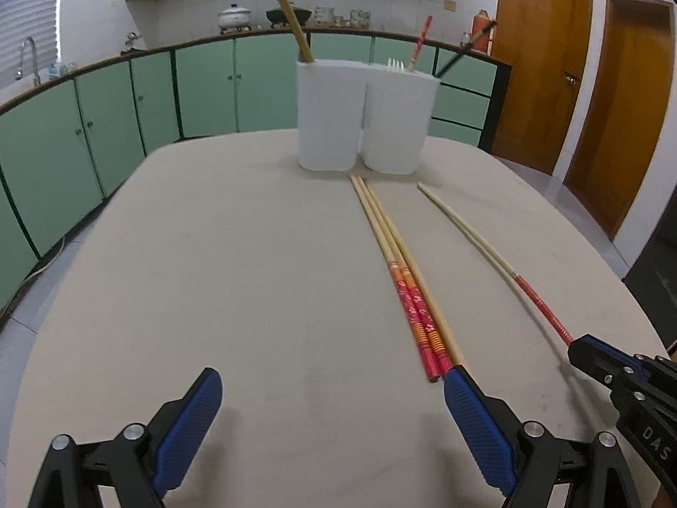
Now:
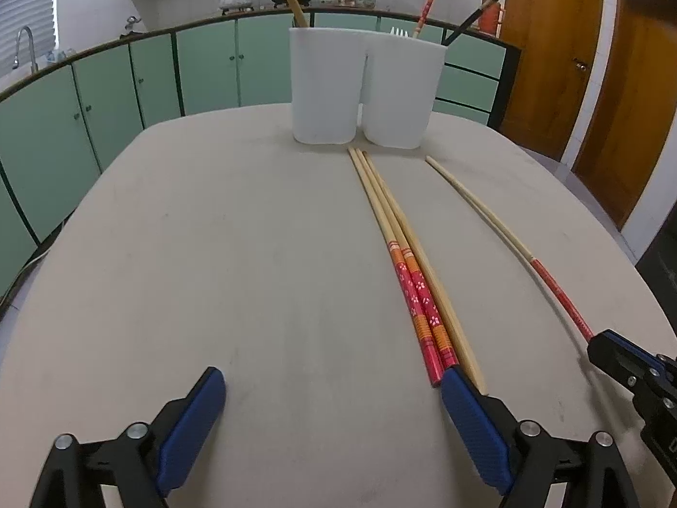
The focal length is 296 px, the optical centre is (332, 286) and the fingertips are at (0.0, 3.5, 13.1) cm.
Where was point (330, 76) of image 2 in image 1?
[334, 108]
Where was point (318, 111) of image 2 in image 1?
[322, 140]
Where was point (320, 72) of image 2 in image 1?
[325, 105]
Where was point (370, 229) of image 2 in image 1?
[371, 250]
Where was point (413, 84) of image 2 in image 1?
[409, 115]
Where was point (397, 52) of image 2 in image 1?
[395, 85]
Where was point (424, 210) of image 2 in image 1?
[419, 233]
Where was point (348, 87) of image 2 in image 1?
[350, 119]
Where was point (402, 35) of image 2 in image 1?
[399, 68]
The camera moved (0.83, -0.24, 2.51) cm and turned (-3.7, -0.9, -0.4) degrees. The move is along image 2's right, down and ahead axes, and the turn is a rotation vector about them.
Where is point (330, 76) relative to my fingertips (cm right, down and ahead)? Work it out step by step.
In image 1: (334, 108)
Lens distortion: large, but it mostly cancels out here
Without the rotation = (334, 108) rotated by (3.7, 0.9, 0.4) degrees = (340, 81)
Shift in x = 340 - 330 = 10 px
Pixels from centre = 340 - 332 = 8 px
Depth = (focal length * move right - pixels from centre * move ahead) / shift = (296 * 0.83 - 8 * 2.51) / 10 = (245.68 - 20.08) / 10 = 225.6 / 10 = 22.6 cm
Right of the camera ~ -0.2 cm
Down from the camera ~ -19.6 cm
From the fingertips = (right, down, depth) - fingertips = (-0.2, -19.6, 22.6) - (0.0, 3.5, 13.1) = (-0.2, -23.1, 9.5) cm
Between the fingers? no
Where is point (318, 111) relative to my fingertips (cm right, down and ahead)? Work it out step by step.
In image 1: (322, 140)
Lens distortion: large, but it mostly cancels out here
Without the rotation = (322, 140) rotated by (3.7, 0.9, 0.4) degrees = (328, 115)
Shift in x = 328 - 318 = 10 px
Pixels from centre = 328 - 332 = -4 px
Depth = (focal length * move right - pixels from centre * move ahead) / shift = (296 * 0.83 - (-4) * 2.51) / 10 = (245.68 - (-10.04)) / 10 = 255.72 / 10 = 25.6 cm
Right of the camera ~ -1.4 cm
Down from the camera ~ -17.3 cm
From the fingertips = (right, down, depth) - fingertips = (-1.4, -17.3, 25.6) - (0.0, 3.5, 13.1) = (-1.4, -20.8, 12.5) cm
Between the fingers? no
